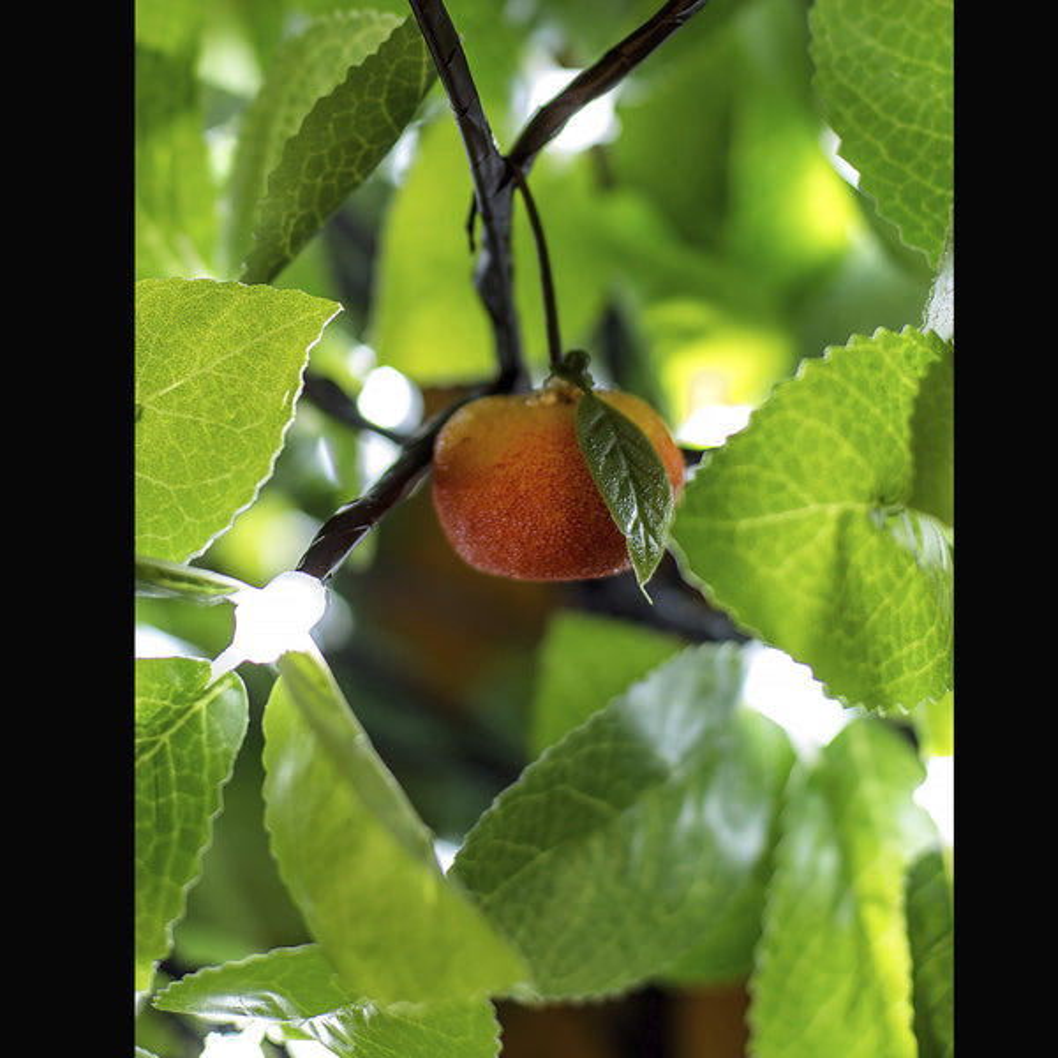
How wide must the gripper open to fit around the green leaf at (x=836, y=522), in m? 0.064 m.
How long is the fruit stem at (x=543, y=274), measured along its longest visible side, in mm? 42 mm.
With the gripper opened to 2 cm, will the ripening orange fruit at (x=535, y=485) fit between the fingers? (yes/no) No.
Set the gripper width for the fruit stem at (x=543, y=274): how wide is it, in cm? 0.2 cm.
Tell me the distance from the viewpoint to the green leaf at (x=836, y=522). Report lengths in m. 0.317 m.
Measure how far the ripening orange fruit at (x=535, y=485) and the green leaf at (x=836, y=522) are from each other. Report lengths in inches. 2.2 in.
